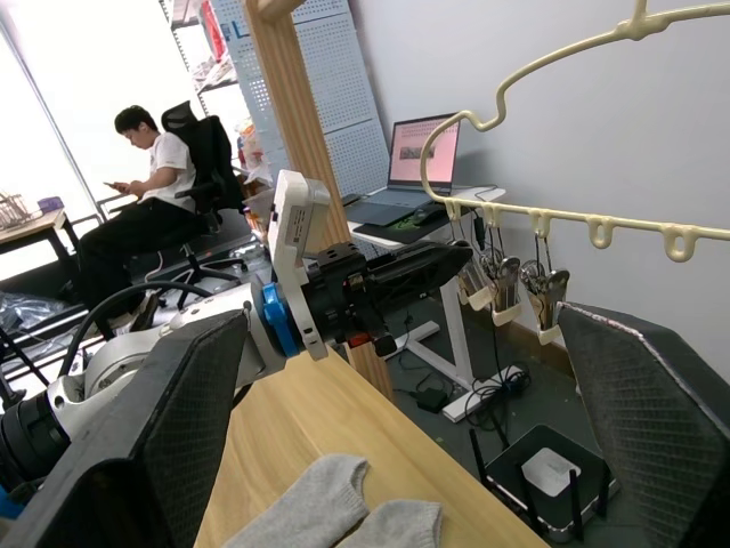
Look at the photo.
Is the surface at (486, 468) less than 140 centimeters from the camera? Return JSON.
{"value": true}
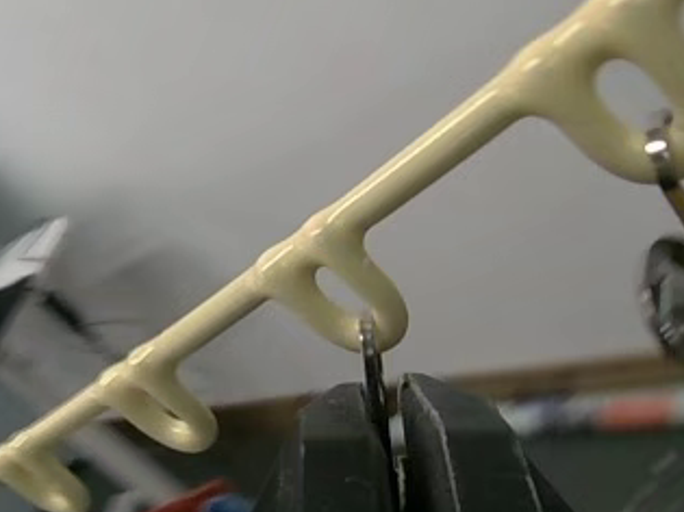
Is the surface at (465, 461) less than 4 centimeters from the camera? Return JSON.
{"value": false}
